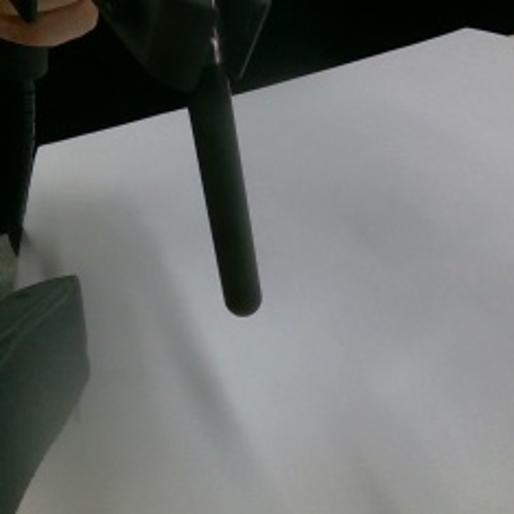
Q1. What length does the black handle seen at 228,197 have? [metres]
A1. 0.072 metres.

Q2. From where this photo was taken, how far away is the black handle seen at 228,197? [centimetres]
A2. 13.2 centimetres.

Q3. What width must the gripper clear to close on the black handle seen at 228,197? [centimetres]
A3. 1.1 centimetres.

